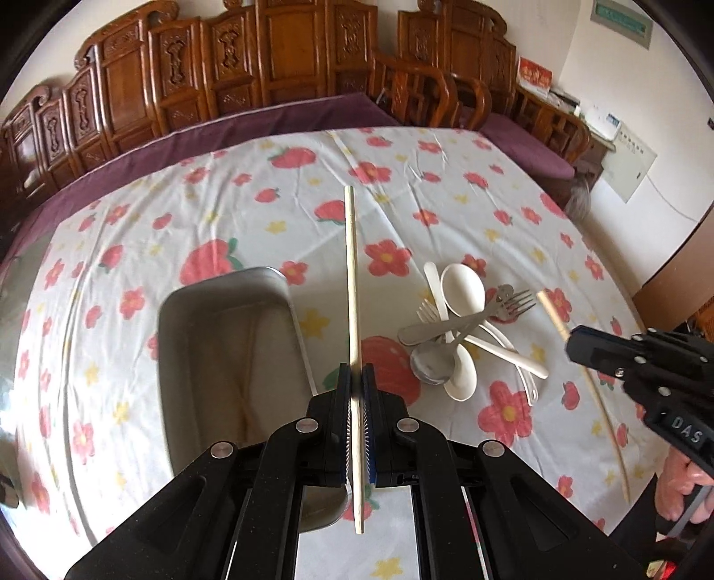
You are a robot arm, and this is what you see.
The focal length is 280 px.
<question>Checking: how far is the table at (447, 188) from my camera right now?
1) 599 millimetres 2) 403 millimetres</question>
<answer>2</answer>
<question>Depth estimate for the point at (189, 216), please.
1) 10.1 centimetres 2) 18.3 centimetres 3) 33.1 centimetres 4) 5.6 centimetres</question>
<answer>3</answer>
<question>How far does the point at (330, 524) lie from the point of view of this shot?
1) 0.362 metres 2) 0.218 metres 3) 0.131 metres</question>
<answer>3</answer>
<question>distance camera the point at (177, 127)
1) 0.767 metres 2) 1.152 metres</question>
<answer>1</answer>
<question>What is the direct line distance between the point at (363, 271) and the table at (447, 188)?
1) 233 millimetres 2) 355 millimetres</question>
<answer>1</answer>
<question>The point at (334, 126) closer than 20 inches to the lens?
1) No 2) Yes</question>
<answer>1</answer>
